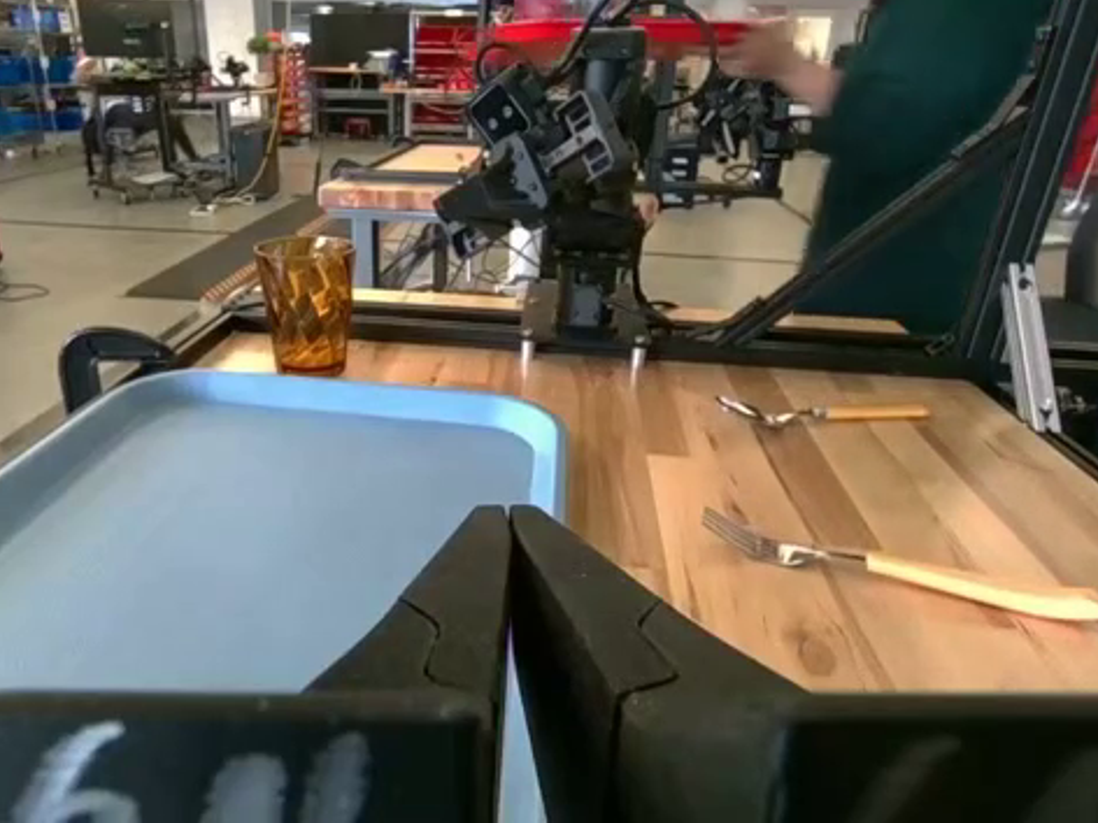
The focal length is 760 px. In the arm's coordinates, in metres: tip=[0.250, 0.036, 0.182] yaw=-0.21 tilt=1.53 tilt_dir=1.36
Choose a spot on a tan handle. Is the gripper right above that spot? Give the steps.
Tan handle: at (1041, 600)
Where the gripper would land: below the picture
Offset right in the picture: about 0.306 m
Offset up in the picture: about 0.232 m
Picture right, in the arm's axes = (cos(yaw), sin(yaw)) = (cos(-0.21), sin(-0.21)) = (0.978, -0.208)
Picture up, in the arm's axes = (-sin(yaw), cos(yaw)) = (0.208, 0.978)
Move = offset right * picture right + offset up * picture up = 0.306 * (0.978, -0.208) + 0.232 * (0.208, 0.978) = (0.348, 0.163) m
Goal = tip + move = (0.250, 0.036) + (0.348, 0.163) = (0.598, 0.199) m
Length of the move = sqrt(0.348^2 + 0.163^2) = 0.384 m
Lined up (within 0.02 m)? 0.384 >= 0.02, so no
